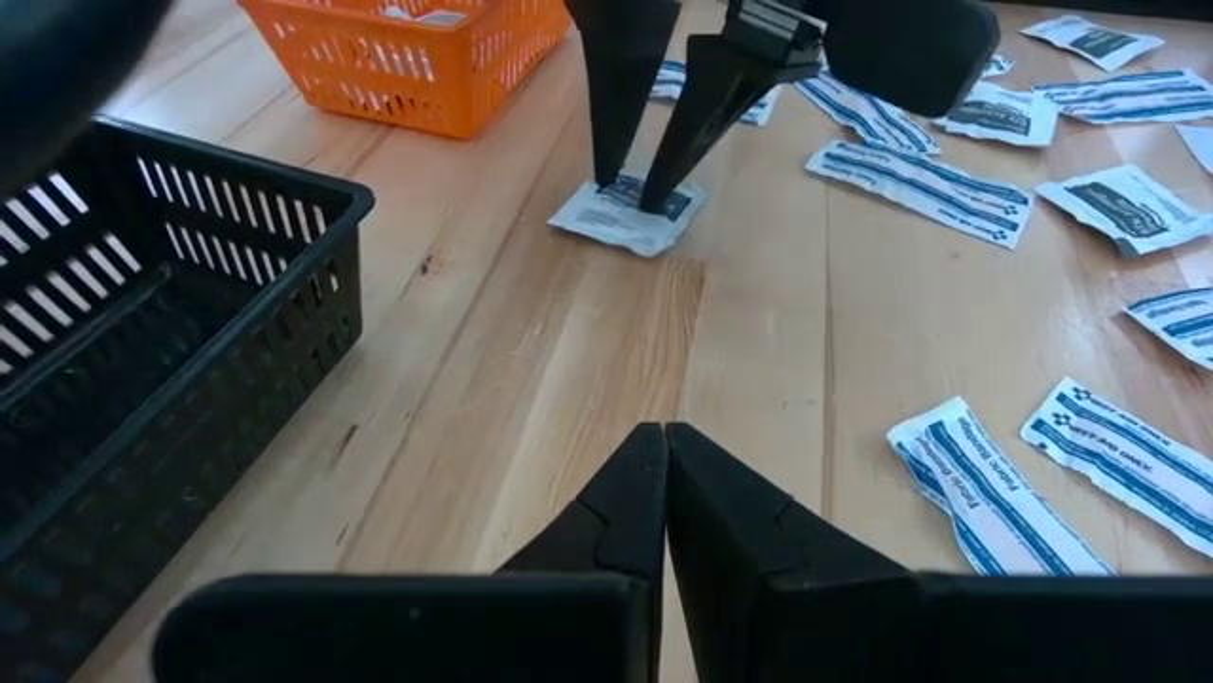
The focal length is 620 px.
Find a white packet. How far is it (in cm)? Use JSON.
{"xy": [982, 207], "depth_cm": 26.0}
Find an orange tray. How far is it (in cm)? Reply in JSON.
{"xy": [419, 74], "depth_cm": 26.0}
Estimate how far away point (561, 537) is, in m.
0.07
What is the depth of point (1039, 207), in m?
0.26
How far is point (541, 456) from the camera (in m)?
0.18
